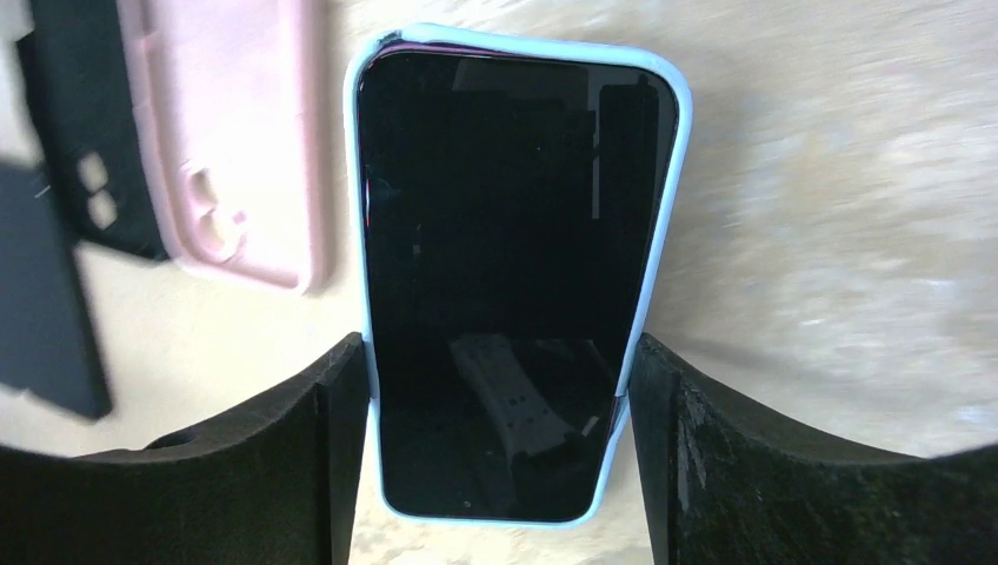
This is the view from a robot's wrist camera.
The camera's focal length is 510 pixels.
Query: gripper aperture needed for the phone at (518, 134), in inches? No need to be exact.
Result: 3
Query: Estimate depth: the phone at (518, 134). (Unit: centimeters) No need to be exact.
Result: 11
